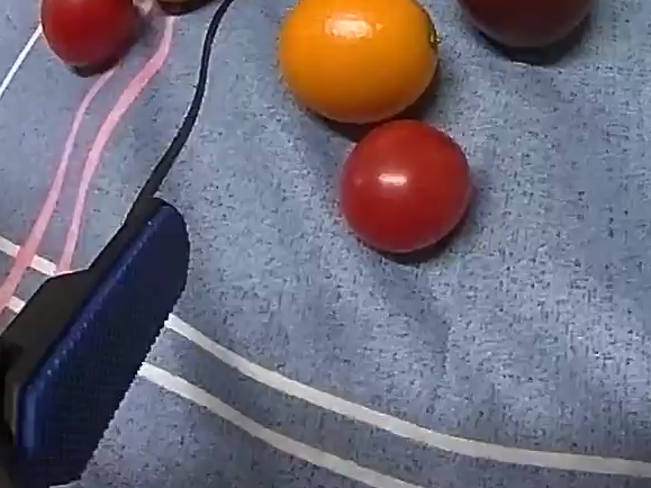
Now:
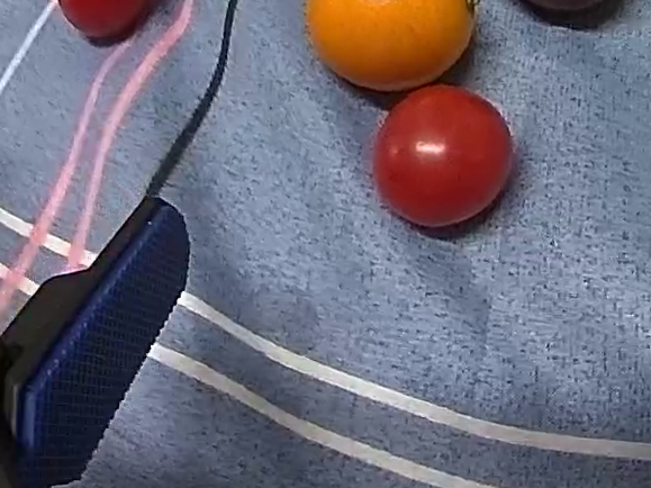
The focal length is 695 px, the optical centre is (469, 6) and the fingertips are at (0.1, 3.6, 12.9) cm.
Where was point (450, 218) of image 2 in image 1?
[412, 245]
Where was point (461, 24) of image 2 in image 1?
[424, 61]
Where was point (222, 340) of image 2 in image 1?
[198, 356]
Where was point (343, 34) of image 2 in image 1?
[313, 69]
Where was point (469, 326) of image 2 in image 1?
[429, 346]
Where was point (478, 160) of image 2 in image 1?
[438, 190]
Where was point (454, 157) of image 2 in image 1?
[415, 187]
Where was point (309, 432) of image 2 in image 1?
[280, 443]
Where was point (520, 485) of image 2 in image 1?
out of view
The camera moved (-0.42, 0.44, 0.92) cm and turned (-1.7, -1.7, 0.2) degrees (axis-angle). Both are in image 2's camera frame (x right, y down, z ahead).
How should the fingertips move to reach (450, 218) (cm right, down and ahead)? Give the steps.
Match in image 1: (412, 245)
Lens distortion: too large to triangulate
Estimated depth ≈ 13.9 cm
Right of the camera ≈ -0.4 cm
Down from the camera ≈ 4.4 cm
From the fingertips = (right, down, depth) - fingertips = (-0.4, 4.4, 13.9) - (0.1, 3.6, 12.9) = (-0.5, 0.8, 1.0) cm
Between the fingers? maybe
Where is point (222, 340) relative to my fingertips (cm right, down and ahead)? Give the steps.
Match in image 1: (198, 356)
Lens distortion: too large to triangulate
Estimated depth ≈ 12.9 cm
Right of the camera ≈ -5.3 cm
Down from the camera ≈ 7.1 cm
From the fingertips = (right, down, depth) - fingertips = (-5.3, 7.1, 12.9) - (0.1, 3.6, 12.9) = (-5.4, 3.5, 0.0) cm
Between the fingers? no
